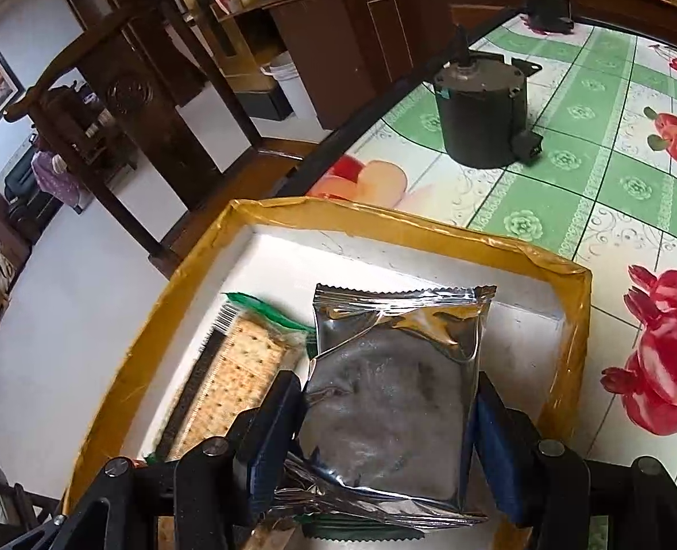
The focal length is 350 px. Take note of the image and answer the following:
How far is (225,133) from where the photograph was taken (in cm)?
220.6

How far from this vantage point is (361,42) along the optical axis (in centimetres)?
112.1

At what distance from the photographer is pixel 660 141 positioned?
16.5cm

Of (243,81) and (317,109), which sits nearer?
(317,109)

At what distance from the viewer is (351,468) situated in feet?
0.29

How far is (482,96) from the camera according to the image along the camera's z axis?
16.6 cm

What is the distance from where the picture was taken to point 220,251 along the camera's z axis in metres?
0.20

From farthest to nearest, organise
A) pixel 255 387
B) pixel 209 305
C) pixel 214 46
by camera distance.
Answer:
pixel 214 46, pixel 209 305, pixel 255 387

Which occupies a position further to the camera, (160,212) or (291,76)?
(160,212)

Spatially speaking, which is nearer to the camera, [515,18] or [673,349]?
[673,349]

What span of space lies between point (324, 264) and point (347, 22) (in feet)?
4.16

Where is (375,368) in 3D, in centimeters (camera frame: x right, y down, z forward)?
(1.1, 2.9, 10.5)

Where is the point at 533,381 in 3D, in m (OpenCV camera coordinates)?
(0.081, 0.045, 0.128)

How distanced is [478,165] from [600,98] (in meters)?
0.15

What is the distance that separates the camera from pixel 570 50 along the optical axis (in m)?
0.26

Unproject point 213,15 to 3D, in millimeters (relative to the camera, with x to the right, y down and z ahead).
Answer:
(-727, -1402, 1447)

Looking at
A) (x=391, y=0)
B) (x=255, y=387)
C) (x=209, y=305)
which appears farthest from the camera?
(x=391, y=0)

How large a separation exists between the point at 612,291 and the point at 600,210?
5.4cm

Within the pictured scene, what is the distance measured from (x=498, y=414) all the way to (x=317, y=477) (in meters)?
0.06

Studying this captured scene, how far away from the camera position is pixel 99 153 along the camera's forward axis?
92.02 inches

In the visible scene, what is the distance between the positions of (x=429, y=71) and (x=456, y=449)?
0.31 m

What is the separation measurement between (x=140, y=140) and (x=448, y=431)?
793 mm

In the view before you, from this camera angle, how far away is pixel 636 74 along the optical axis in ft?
0.69
